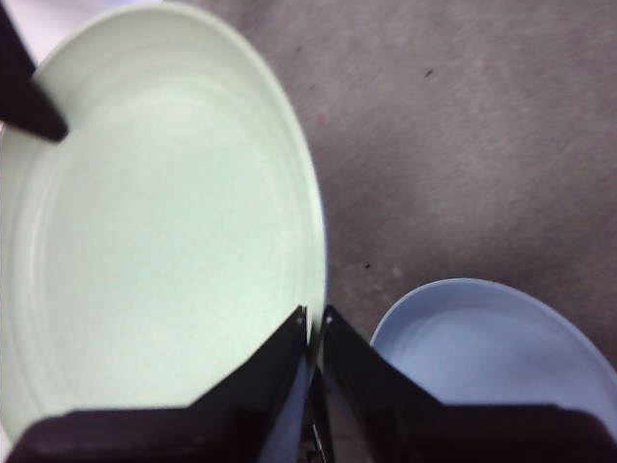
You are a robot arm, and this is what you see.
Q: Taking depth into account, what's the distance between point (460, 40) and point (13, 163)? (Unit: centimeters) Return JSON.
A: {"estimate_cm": 28.6}
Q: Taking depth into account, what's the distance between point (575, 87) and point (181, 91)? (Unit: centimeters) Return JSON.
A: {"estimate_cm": 22.2}
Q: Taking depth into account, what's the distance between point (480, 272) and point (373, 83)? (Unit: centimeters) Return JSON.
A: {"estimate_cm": 18.5}
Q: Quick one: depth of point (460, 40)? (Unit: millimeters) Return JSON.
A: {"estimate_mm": 315}
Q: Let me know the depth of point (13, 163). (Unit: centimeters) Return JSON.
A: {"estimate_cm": 19.8}
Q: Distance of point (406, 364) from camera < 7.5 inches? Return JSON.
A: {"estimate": false}
